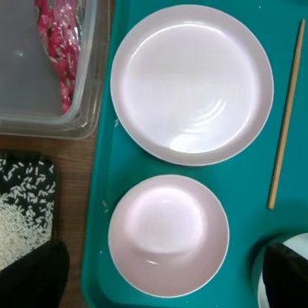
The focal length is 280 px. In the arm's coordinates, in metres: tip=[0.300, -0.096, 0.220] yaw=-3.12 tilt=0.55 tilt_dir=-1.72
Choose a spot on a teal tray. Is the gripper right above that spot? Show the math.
Teal tray: at (107, 171)
Where the gripper would land: (146, 201)
Offset right in the image: about -0.044 m
Offset up in the image: about 0.032 m
Image right, in the arm's axes = (cos(yaw), sin(yaw)) = (cos(-3.12), sin(-3.12)) = (-1.000, -0.022)
Image up, in the arm's axes = (-sin(yaw), cos(yaw)) = (0.022, -1.000)
Move = offset right * image right + offset up * image up = -0.044 * (-1.000, -0.022) + 0.032 * (0.022, -1.000) = (0.045, -0.031) m
Goal = tip + move = (0.300, -0.096) + (0.045, -0.031) = (0.345, -0.127) m
Distance to move = sqrt(0.045^2 + (-0.031)^2) = 0.055 m
Lined up (within 0.02 m)? 0.055 >= 0.02, so no
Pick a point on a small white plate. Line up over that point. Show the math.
Small white plate: at (167, 235)
Where the gripper would land: (146, 201)
Offset right in the image: about 0.025 m
Offset up in the image: about -0.040 m
Image right, in the arm's axes = (cos(yaw), sin(yaw)) = (cos(-3.12), sin(-3.12)) = (-1.000, -0.022)
Image up, in the arm's axes = (-sin(yaw), cos(yaw)) = (0.022, -1.000)
Move = offset right * image right + offset up * image up = 0.025 * (-1.000, -0.022) + (-0.040) * (0.022, -1.000) = (-0.026, 0.039) m
Goal = tip + move = (0.300, -0.096) + (-0.026, 0.039) = (0.274, -0.057) m
Distance to move = sqrt((-0.026)^2 + 0.039^2) = 0.047 m
Lined up already (within 0.02 m)? 0.047 >= 0.02, so no
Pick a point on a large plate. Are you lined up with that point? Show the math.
Large plate: at (191, 83)
Where the gripper would land: (146, 201)
Offset right in the image: about 0.051 m
Offset up in the image: about 0.138 m
Image right, in the arm's axes = (cos(yaw), sin(yaw)) = (cos(-3.12), sin(-3.12)) = (-1.000, -0.022)
Image up, in the arm's axes = (-sin(yaw), cos(yaw)) = (0.022, -1.000)
Move = offset right * image right + offset up * image up = 0.051 * (-1.000, -0.022) + 0.138 * (0.022, -1.000) = (-0.048, -0.139) m
Goal = tip + move = (0.300, -0.096) + (-0.048, -0.139) = (0.252, -0.235) m
Distance to move = sqrt((-0.048)^2 + (-0.139)^2) = 0.147 m
Lined up (within 0.02 m)? 0.147 >= 0.02, so no
